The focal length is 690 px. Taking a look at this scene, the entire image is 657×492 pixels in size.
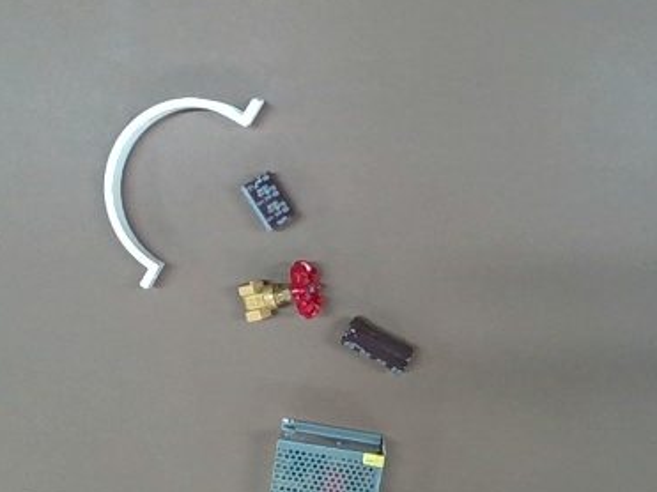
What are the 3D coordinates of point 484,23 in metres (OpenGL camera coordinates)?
(0.136, 0.194, -0.612)

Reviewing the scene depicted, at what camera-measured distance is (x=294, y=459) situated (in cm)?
61.8

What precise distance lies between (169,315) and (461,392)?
0.939 feet

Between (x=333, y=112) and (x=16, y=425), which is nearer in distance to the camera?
(x=333, y=112)

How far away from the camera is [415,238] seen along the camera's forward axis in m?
0.63

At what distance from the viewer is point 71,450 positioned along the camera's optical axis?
664 mm

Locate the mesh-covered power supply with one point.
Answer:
(324, 489)

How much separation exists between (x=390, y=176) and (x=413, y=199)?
3.0cm

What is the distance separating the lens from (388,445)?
653 millimetres

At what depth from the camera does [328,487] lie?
620 millimetres

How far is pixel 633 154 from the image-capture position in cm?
62.0

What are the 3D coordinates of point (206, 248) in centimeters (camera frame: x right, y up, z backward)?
(-11.4, -0.3, -64.0)

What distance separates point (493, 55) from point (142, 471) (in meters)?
0.51

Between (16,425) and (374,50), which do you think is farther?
(16,425)

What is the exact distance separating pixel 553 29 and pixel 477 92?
84 mm

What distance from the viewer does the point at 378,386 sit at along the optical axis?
64.8 cm

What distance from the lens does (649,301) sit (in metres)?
0.63
